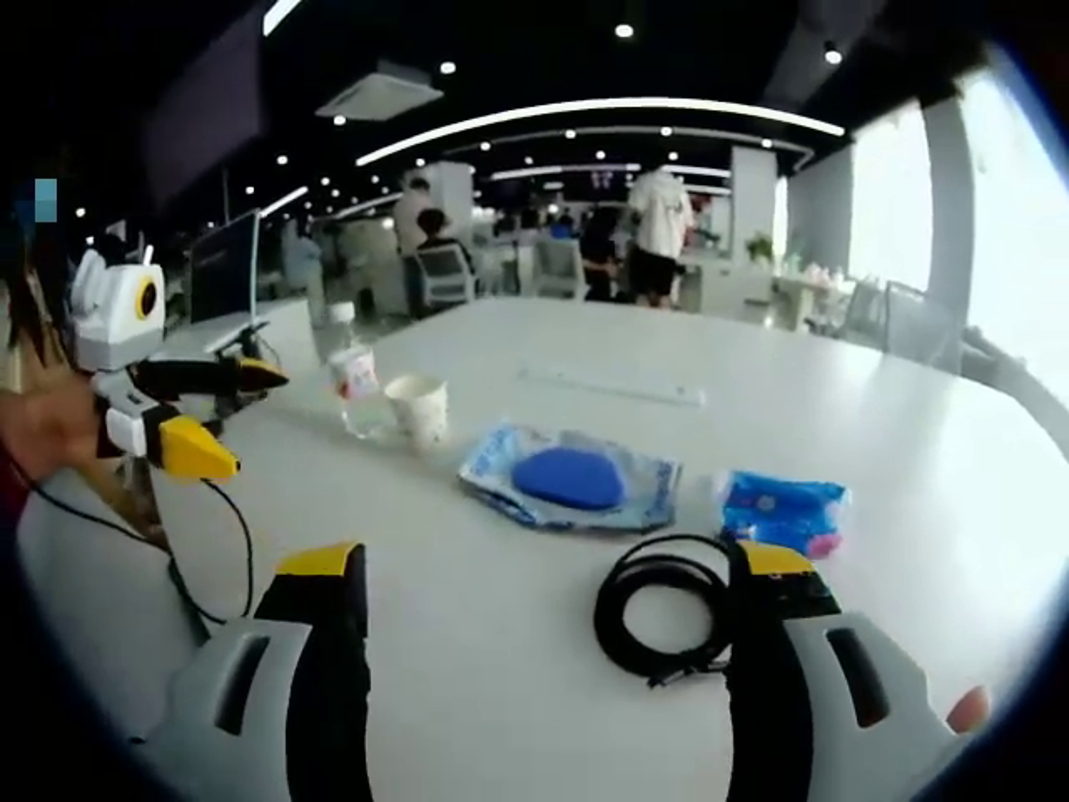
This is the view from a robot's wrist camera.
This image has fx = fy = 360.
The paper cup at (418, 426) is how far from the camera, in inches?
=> Approximately 14.7 in.
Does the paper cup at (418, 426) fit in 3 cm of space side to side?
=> No
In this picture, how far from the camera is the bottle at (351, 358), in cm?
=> Looks like 38.4 cm.
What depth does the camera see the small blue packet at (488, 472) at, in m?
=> Close to 0.354 m.
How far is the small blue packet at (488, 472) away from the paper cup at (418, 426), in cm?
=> It comes to 9.4 cm.
